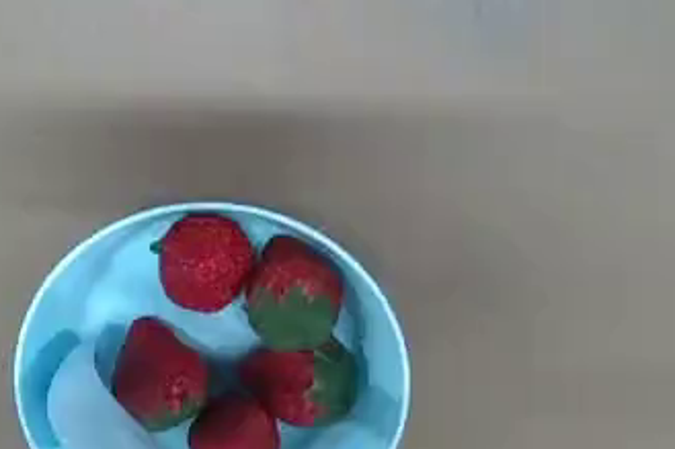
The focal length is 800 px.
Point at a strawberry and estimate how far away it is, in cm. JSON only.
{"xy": [161, 376], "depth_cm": 25.9}
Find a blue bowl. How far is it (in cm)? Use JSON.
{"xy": [101, 286], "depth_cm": 26.4}
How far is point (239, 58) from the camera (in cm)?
25.6
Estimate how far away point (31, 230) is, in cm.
27.3
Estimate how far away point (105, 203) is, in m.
0.270
